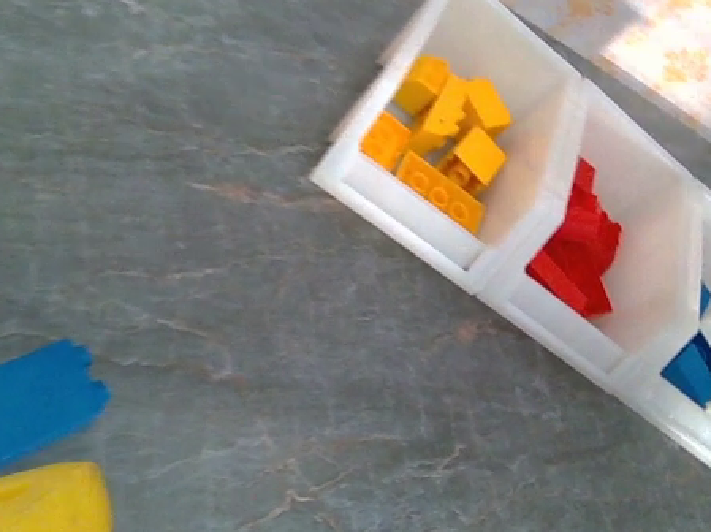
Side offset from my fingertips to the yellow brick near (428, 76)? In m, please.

0.012m right.

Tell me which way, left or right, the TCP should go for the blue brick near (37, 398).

Left.

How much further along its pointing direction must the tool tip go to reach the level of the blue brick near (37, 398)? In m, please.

0.111m.

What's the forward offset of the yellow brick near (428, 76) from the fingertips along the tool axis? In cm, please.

36.6cm.

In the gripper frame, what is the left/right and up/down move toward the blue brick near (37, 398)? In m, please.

0.136m left, 0.072m down.

